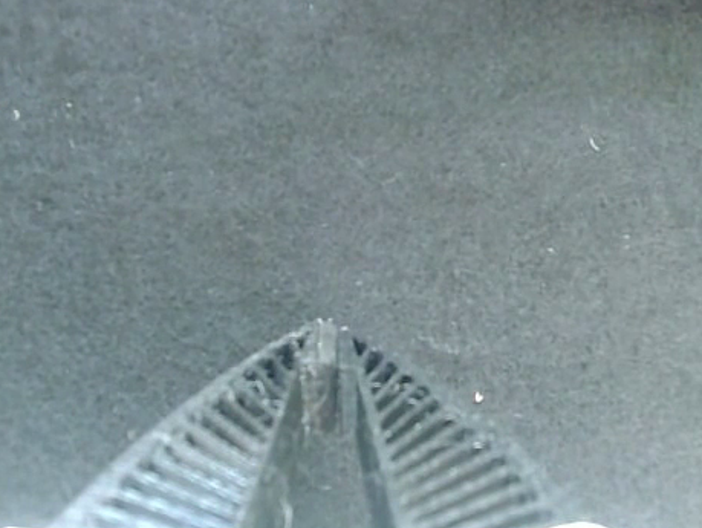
Depth to the surface at (130, 156), please. Use centimetres. A rough figure will do. Reply in plain English.
Answer: 16 cm.
Depth to the surface at (234, 233), please. Use centimetres. A rough figure will do. Reply in plain English.
Answer: 16 cm.
Depth to the surface at (389, 65), please. Use centimetres. A rough figure will do. Reply in plain English.
Answer: 16 cm.
Depth to the surface at (364, 173), please. Use centimetres. A rough figure will do. Reply in plain English.
Answer: 16 cm.
Depth to the surface at (13, 84), please. Use centimetres. A rough figure will do. Reply in plain English.
Answer: 16 cm.
